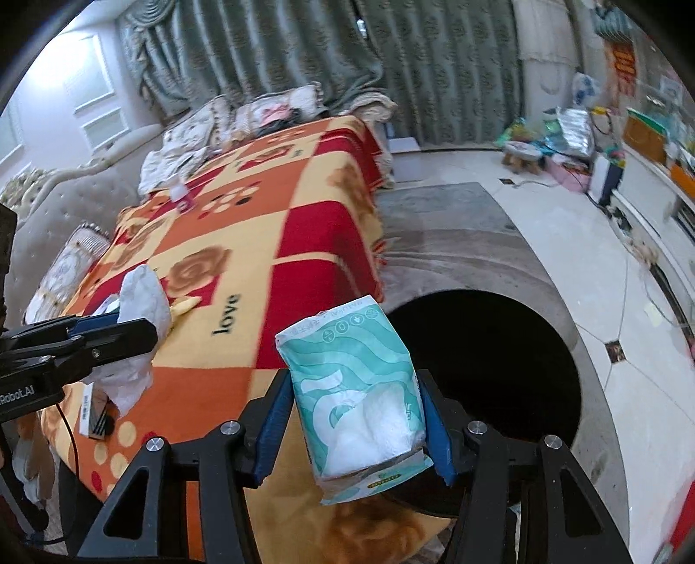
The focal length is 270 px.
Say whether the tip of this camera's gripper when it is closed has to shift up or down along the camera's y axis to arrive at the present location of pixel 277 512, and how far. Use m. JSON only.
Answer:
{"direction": "down", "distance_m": 0.103}

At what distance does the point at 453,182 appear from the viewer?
50.60 inches

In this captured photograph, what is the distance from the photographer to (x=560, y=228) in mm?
914

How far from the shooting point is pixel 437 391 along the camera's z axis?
0.092m

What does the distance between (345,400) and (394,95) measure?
2088mm

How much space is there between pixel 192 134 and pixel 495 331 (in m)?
2.163

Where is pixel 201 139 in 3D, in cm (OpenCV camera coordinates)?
(-104.4, -119.3, 139.6)

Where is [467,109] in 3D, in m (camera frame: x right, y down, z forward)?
(0.903, -1.531, 1.482)

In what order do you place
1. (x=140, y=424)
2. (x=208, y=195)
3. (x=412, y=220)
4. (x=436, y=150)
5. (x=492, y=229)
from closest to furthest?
(x=140, y=424) < (x=208, y=195) < (x=492, y=229) < (x=412, y=220) < (x=436, y=150)

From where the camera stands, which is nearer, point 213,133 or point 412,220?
point 412,220

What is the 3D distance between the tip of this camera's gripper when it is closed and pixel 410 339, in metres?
0.139

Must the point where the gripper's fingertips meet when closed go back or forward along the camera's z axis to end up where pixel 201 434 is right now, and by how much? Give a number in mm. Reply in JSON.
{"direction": "forward", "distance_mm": 56}

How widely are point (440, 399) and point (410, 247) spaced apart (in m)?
0.971

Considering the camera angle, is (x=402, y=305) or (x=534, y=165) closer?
(x=402, y=305)

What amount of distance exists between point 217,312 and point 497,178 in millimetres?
1618

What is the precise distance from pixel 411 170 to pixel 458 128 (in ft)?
2.842

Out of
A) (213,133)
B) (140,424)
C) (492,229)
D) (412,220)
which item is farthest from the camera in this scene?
(213,133)

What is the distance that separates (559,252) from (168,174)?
2178 mm

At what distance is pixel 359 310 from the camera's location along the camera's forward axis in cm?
12.0

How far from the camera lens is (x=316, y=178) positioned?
0.448 metres

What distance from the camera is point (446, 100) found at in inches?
56.97

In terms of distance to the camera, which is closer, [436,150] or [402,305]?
[402,305]

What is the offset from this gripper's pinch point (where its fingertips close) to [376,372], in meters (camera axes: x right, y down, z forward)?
(0.009, -0.012, -0.030)

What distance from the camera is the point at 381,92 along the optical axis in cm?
129.0

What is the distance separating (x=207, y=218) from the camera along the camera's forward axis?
467 mm

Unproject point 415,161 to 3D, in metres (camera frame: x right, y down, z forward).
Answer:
(0.365, -0.812, 1.290)

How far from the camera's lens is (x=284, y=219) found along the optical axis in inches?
14.61
